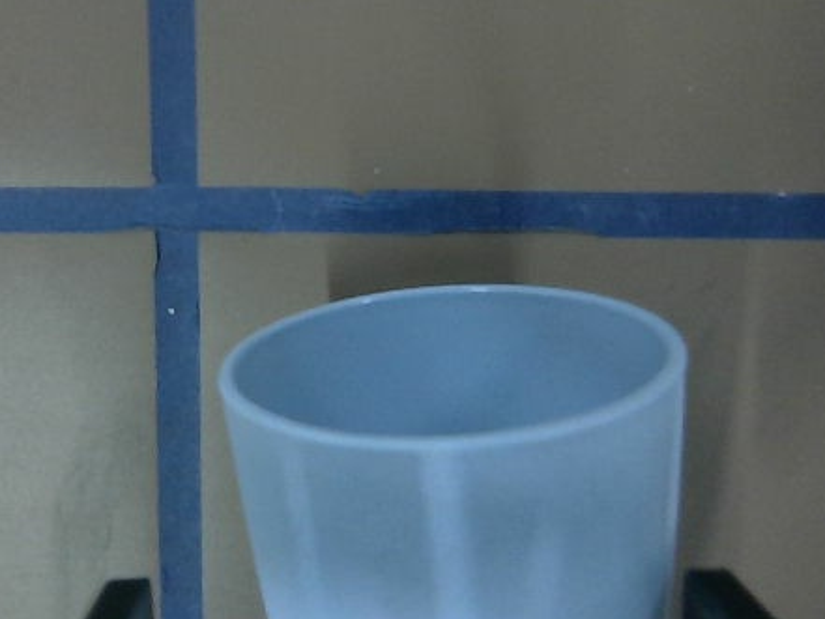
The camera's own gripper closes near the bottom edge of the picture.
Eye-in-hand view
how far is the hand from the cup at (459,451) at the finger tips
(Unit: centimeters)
I'd put it at 4.9 cm.
